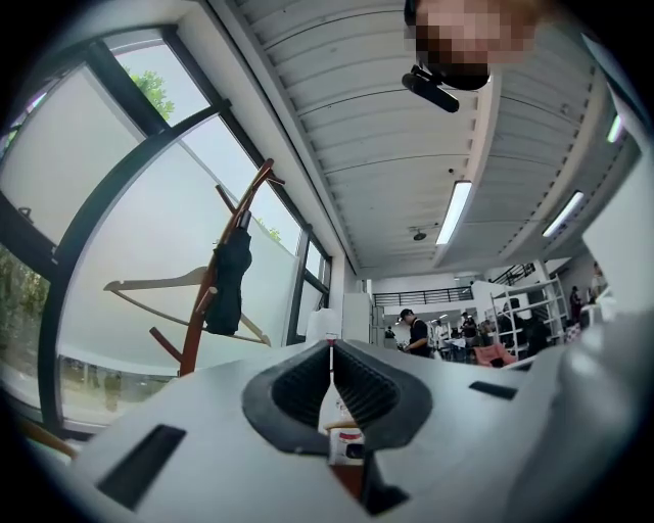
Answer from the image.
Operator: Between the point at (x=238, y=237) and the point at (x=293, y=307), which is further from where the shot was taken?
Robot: the point at (x=293, y=307)
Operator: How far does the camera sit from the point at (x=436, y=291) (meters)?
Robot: approximately 4.99 m
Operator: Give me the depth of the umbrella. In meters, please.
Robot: approximately 0.29 m
